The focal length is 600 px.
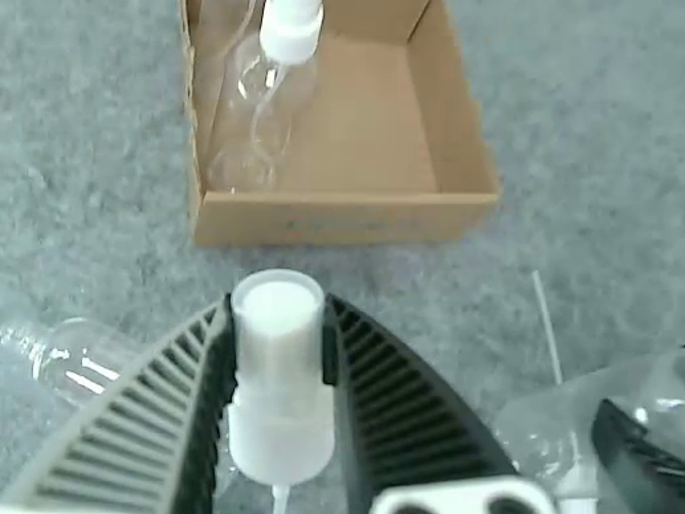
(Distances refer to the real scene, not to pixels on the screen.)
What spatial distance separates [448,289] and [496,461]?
0.241 m

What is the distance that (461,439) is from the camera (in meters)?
0.092

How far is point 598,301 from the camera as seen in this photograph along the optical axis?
349 millimetres

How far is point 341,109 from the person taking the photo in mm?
359

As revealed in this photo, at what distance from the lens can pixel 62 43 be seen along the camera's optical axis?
0.323 m

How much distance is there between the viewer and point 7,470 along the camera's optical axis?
9.31 inches

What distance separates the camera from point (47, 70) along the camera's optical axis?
314 millimetres

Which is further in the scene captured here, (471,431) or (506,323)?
(506,323)

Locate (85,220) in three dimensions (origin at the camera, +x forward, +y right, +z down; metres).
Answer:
(0.286, -0.125, -0.018)

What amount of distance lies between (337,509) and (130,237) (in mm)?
160

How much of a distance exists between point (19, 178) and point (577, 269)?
0.304 m

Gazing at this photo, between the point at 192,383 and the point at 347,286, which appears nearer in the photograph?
the point at 192,383

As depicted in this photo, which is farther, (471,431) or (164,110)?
(164,110)

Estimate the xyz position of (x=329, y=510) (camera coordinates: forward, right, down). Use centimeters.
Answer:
(26.5, -0.6, 11.2)

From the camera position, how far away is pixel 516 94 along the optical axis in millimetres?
397

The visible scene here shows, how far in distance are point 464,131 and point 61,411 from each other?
25.4cm

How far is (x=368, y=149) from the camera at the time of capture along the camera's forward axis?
353 millimetres
